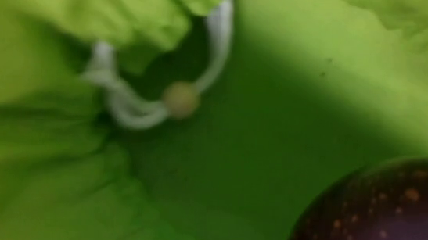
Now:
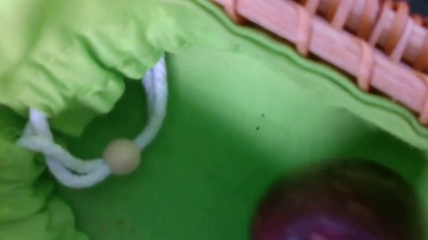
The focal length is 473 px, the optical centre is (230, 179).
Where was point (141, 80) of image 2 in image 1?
[205, 18]
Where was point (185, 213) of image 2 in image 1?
[239, 163]
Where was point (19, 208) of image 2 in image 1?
[78, 146]
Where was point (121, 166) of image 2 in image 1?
[180, 110]
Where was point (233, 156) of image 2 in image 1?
[294, 105]
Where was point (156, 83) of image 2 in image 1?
[221, 22]
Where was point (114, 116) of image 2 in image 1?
[173, 58]
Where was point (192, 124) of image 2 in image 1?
[254, 70]
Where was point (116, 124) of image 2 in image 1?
[176, 67]
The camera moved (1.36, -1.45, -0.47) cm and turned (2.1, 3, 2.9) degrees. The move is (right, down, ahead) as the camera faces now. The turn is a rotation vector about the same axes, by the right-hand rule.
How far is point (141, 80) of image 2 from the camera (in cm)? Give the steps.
Match in image 1: (205, 18)
Lens distortion: small
Corrected for the turn = (205, 18) rotated by (-2.1, -3, -2.9) degrees = (173, 39)
Disparity in y = 39 − 80 = -41 px
Pixels from centre = 39 − 179 = -140 px
Depth = (focal length × move down − pixels from centre × move ahead) ÷ disparity = (473 × (-1.45) − (-140) × (-0.47)) ÷ (-41) = (-685.85 − 65.8) ÷ (-41) = -751.65 ÷ (-41) = 18.3 cm
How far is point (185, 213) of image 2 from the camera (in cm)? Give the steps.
Match in image 1: (239, 163)
Lens distortion: small
Corrected for the turn = (239, 163) rotated by (-2.1, -3, -2.9) degrees = (214, 181)
Disparity in y = 181 − 213 = -32 px
Pixels from centre = 181 − 179 = 2 px
Depth = (focal length × move down − pixels from centre × move ahead) ÷ disparity = (473 × (-1.45) − 2 × (-0.47)) ÷ (-32) = (-685.85 − (-0.94)) ÷ (-32) = -684.91 ÷ (-32) = 21.4 cm
